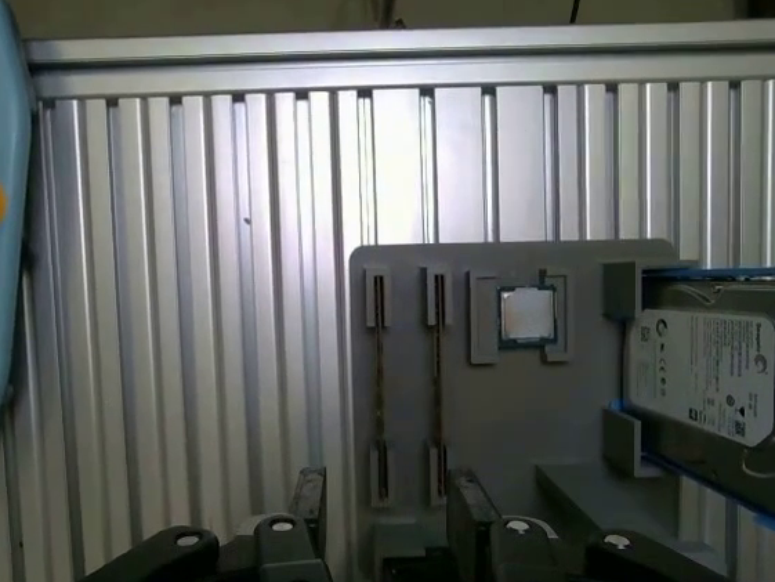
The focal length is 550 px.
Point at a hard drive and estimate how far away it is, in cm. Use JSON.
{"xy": [709, 340], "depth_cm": 26.5}
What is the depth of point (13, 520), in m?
0.358
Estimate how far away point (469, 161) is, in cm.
34.5
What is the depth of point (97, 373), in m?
0.351
